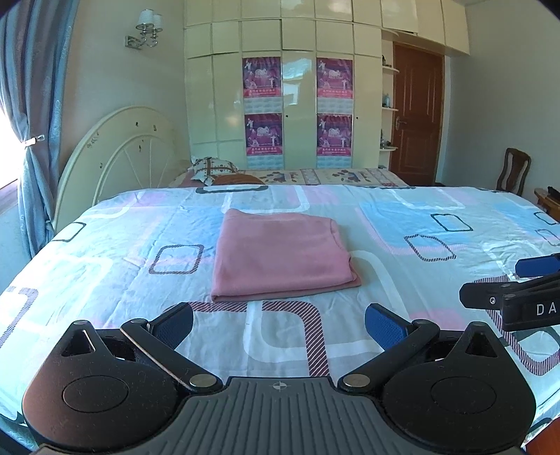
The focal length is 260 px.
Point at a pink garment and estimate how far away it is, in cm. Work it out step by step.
Position in the image: (281, 257)
Opposite edges: (215, 255), (348, 251)
Size in the image = sqrt((348 - 215)**2 + (255 - 251)**2) = 133 px
True size ~ 23.8 cm
Distance from the camera = focal length * true size / size in the image = 260 * 23.8 / 133 = 46.5 cm
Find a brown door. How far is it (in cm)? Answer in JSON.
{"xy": [416, 118], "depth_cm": 291.5}
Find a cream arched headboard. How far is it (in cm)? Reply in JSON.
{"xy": [116, 157], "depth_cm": 114.9}
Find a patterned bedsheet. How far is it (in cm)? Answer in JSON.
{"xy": [104, 265], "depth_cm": 47.7}
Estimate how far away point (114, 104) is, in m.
1.127
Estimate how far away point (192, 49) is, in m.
2.010
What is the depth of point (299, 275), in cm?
43.1
